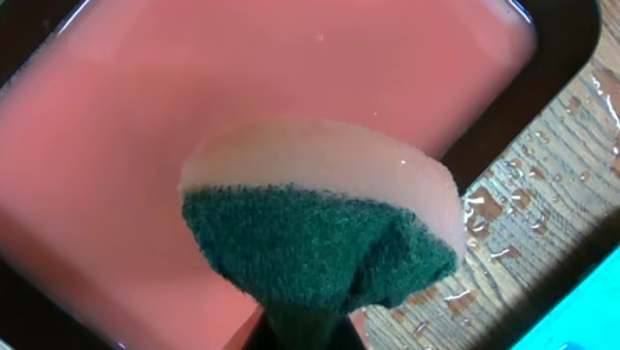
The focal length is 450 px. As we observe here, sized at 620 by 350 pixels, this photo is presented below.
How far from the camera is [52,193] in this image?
0.21 m

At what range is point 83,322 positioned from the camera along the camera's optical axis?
0.715 ft

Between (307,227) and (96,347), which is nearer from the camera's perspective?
(307,227)

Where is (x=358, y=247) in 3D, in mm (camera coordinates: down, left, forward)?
(12, -8, 76)

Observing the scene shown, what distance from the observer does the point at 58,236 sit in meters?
0.21

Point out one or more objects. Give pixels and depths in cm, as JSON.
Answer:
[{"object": "green-and-white sponge", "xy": [322, 221], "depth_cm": 7.4}, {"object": "red tray", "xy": [204, 68], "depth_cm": 21.0}]

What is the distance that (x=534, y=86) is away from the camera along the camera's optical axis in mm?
205

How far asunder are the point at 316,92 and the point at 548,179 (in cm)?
13.0

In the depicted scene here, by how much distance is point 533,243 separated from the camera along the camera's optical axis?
0.24 metres

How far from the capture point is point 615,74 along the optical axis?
23.3 centimetres

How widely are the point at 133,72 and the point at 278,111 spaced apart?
0.07 m

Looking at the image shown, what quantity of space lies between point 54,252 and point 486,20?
236mm

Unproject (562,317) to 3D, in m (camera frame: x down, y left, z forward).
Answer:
(0.075, -0.134, 0.241)

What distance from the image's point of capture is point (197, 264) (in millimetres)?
222

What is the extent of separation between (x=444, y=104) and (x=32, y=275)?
8.50 inches

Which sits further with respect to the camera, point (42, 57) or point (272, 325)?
point (42, 57)

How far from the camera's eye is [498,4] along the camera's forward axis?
21.7 centimetres

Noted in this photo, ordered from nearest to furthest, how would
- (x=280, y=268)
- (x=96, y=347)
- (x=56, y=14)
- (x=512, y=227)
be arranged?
(x=280, y=268)
(x=56, y=14)
(x=96, y=347)
(x=512, y=227)
